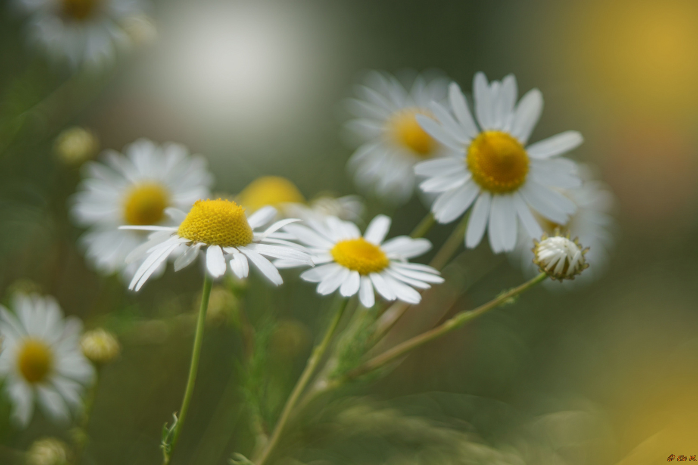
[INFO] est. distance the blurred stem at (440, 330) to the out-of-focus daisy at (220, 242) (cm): 3
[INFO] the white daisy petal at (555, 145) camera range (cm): 11
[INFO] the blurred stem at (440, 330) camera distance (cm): 9
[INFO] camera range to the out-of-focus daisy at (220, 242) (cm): 9
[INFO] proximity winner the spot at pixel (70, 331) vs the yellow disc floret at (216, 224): yellow disc floret at (216, 224)
